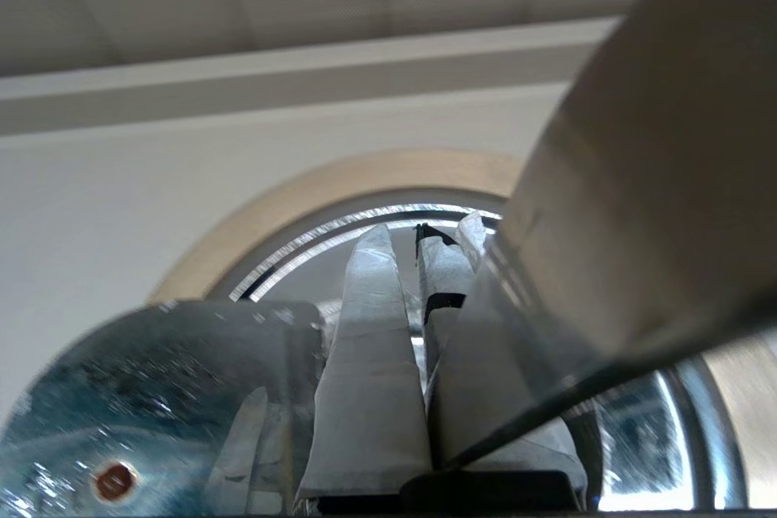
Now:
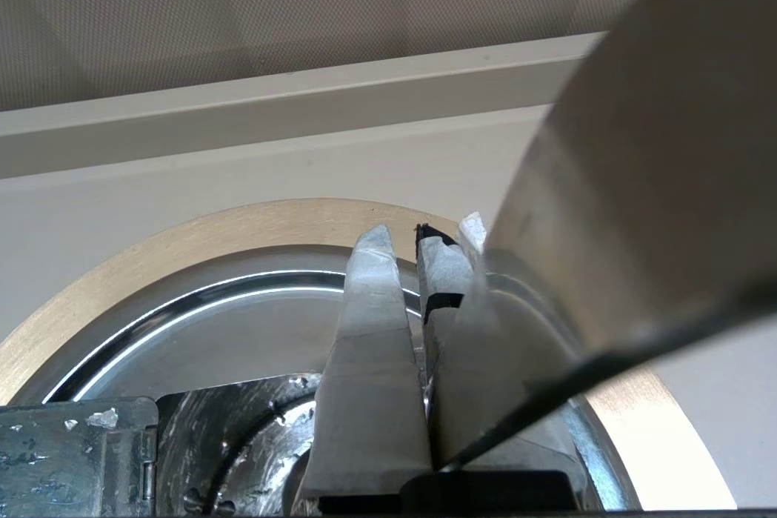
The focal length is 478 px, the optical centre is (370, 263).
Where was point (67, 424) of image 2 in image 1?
[255, 317]
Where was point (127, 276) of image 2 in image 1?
[282, 207]
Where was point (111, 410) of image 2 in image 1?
[286, 310]
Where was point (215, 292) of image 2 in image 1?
[354, 224]
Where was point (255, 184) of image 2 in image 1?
[378, 137]
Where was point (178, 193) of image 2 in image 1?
[311, 141]
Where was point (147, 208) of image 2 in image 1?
[285, 153]
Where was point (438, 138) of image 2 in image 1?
[540, 102]
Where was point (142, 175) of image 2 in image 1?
[279, 124]
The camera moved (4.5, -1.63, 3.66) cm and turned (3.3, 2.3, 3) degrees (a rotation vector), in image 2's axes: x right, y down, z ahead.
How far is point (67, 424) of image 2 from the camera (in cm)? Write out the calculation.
Match in image 1: (255, 317)
Lens distortion: small
With the camera's turn undone = (255, 317) rotated by (-3.3, -2.3, -3) degrees = (237, 352)
Parallax in x = 237 - 67 = 170 px
Pixels from centre = 237 - 370 = -133 px
Depth = (focal length * move right - pixels from centre * move ahead) / parallax = (478 * 4.5 - (-133) * 3.66) / 170 = (2151 - (-486.78)) / 170 = 2637.78 / 170 = 15.5 cm
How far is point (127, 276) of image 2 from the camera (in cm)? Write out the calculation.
Match in image 1: (282, 207)
Lens distortion: small
With the camera's turn undone = (282, 207) rotated by (-3.3, -2.3, -3) degrees = (260, 240)
Parallax in x = 260 - 127 = 133 px
Pixels from centre = 260 - 370 = -110 px
Depth = (focal length * move right - pixels from centre * move ahead) / parallax = (478 * 4.5 - (-110) * 3.66) / 133 = (2151 - (-402.6)) / 133 = 2553.6 / 133 = 19.2 cm
